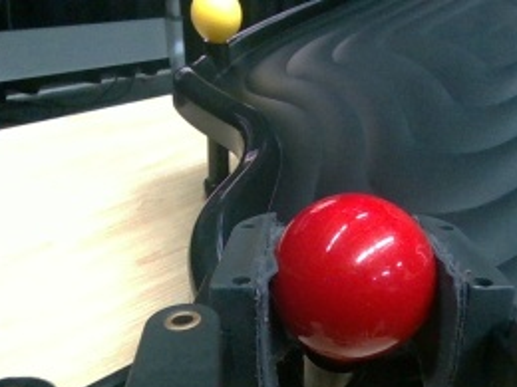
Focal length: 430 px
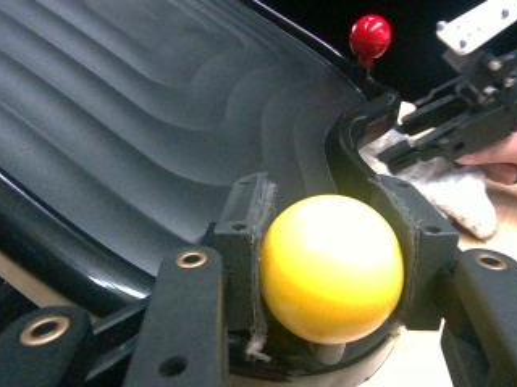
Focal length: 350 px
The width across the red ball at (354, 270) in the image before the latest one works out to 3.1 cm.
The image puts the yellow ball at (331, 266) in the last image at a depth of 7.6 cm.
